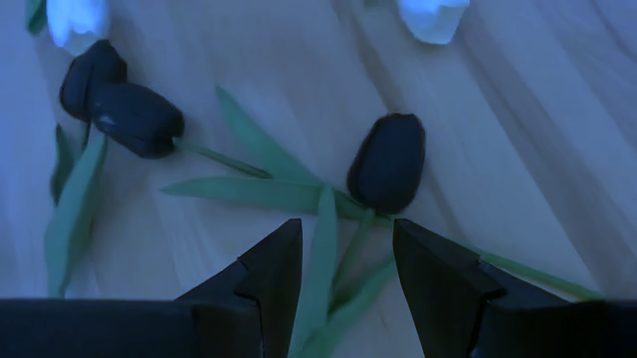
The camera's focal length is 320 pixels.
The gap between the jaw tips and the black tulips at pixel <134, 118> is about 4.8in.
